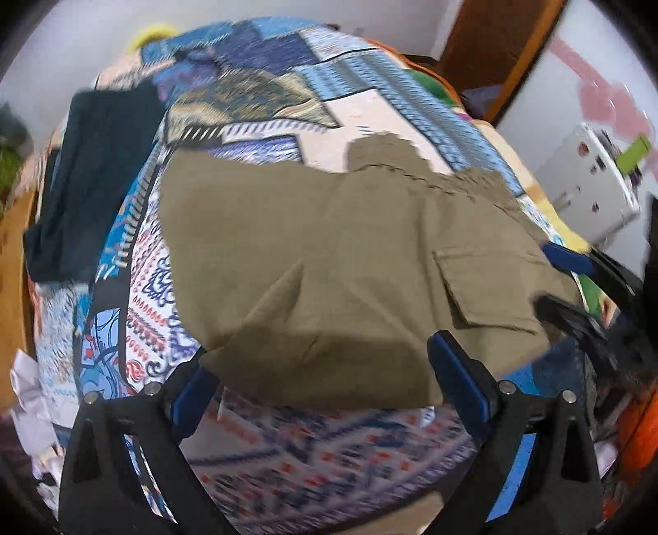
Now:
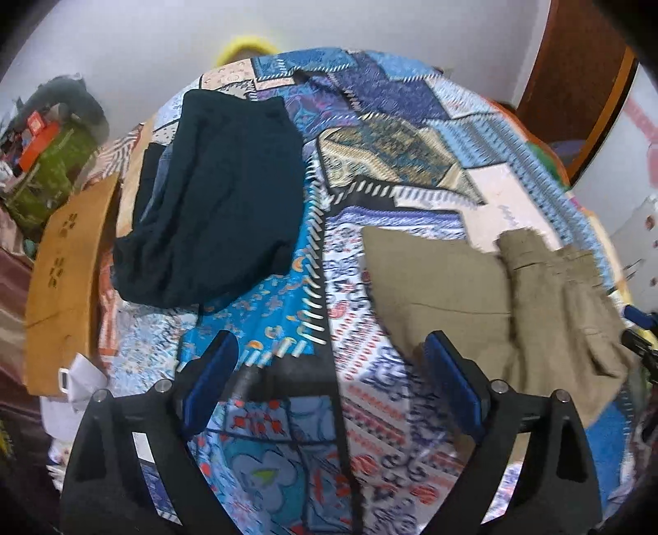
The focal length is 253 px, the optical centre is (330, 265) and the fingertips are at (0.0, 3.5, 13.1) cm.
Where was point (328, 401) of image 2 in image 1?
[117, 312]
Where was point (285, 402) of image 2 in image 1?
[95, 319]
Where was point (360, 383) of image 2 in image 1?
[141, 294]
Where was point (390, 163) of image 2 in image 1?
[224, 107]
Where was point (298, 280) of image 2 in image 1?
[120, 220]
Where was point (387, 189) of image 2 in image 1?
[215, 130]
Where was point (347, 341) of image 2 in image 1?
[139, 259]
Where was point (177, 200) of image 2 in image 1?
[62, 188]
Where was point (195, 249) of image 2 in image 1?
[76, 225]
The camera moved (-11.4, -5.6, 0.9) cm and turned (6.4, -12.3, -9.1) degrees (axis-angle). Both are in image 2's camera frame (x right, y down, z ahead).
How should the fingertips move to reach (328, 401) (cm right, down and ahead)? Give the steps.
In image 1: (117, 312)
Lens distortion: too large to triangulate
Estimated depth: about 13.6 cm
Right of the camera: about -0.1 cm
Down from the camera: about 8.2 cm
Offset = (right, down, depth) - fingertips = (-0.1, 8.2, 13.6) - (0.0, 3.5, 13.1) = (-0.1, 4.7, 0.5) cm
Is that point where the fingertips would close? no
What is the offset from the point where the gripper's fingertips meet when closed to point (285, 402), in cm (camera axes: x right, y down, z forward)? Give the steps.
In image 1: (95, 319)
Lens distortion: too large to triangulate
Estimated depth: about 13.7 cm
Right of the camera: about -2.8 cm
Down from the camera: about 8.4 cm
Offset = (right, down, depth) - fingertips = (-2.8, 8.4, 13.7) - (0.0, 3.5, 13.1) = (-2.8, 4.9, 0.6) cm
Is that point where the fingertips would close? no
